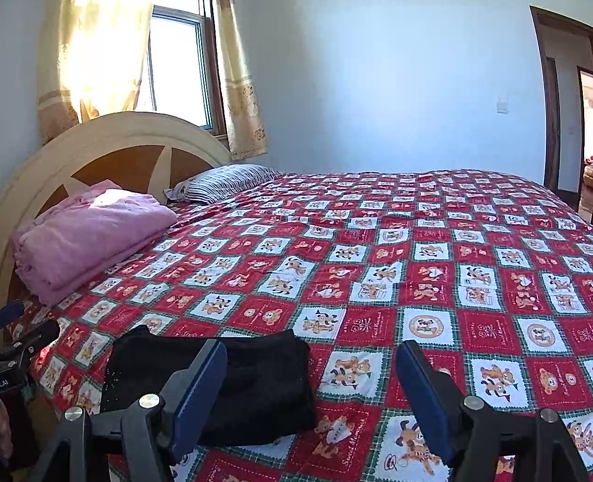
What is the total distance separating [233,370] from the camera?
32.9 cm

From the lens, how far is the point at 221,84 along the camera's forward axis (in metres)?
1.772

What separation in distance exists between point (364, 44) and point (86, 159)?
215.5cm

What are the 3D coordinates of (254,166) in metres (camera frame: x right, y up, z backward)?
(-0.242, 0.430, -1.610)

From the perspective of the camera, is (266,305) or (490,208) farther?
(490,208)

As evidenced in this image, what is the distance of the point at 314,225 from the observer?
0.795 metres

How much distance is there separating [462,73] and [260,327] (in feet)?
7.890

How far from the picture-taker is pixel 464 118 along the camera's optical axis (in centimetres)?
186.4

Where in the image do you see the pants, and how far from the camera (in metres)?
(241,389), 0.298 metres

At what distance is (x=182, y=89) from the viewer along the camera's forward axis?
5.428 ft

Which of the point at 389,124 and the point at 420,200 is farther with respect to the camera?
the point at 389,124

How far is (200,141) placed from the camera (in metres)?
1.625

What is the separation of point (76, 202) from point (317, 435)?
1025mm

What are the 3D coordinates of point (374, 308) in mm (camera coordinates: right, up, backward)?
(127, -108, -440)

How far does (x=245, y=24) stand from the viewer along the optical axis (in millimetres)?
2151

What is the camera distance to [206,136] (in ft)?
5.458

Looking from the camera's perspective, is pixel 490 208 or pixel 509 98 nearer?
pixel 490 208

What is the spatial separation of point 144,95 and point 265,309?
1508mm
